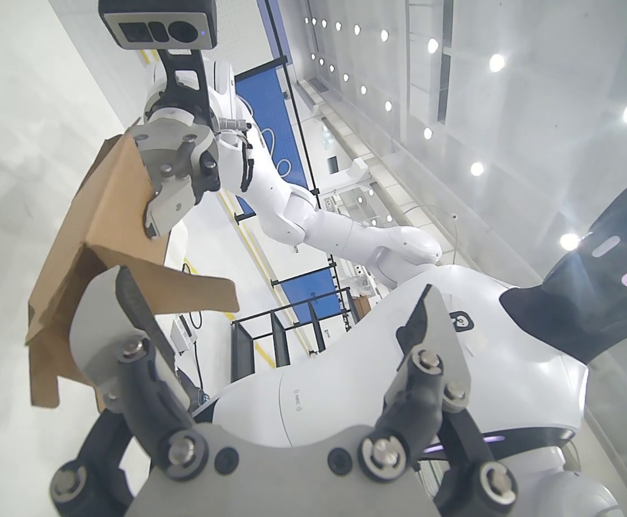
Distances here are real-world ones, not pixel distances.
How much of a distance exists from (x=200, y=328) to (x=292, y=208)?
5.007ft

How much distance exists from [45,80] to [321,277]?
3936 millimetres

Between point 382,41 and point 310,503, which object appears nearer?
point 310,503

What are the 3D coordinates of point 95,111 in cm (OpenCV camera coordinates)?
(-39.1, -26.8, 43.5)

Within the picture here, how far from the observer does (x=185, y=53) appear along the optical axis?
22.1cm

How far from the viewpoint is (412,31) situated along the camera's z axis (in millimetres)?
4582

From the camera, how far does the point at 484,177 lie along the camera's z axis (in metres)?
4.493

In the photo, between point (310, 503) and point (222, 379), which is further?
point (222, 379)

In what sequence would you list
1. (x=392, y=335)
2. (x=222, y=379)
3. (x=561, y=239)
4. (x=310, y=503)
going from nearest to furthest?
(x=310, y=503) → (x=392, y=335) → (x=222, y=379) → (x=561, y=239)

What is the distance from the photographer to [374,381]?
1.345ft

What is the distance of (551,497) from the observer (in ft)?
0.900

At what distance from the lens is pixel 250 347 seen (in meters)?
2.252

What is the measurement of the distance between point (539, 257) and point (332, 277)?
10.237 feet

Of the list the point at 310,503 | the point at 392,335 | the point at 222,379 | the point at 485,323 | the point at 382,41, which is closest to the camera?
the point at 310,503

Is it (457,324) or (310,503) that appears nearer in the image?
(310,503)

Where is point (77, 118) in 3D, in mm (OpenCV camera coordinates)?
(-378, -229, 383)

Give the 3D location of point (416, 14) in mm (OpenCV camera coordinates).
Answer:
(1659, -3935, 4374)

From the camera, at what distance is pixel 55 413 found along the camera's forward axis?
0.728ft

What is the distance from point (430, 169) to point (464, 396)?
6.079 meters

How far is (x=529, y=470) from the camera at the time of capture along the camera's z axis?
307 millimetres

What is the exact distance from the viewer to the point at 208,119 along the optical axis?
10.06 inches

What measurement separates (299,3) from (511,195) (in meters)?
5.946

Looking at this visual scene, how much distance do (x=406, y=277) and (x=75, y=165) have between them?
0.609 meters
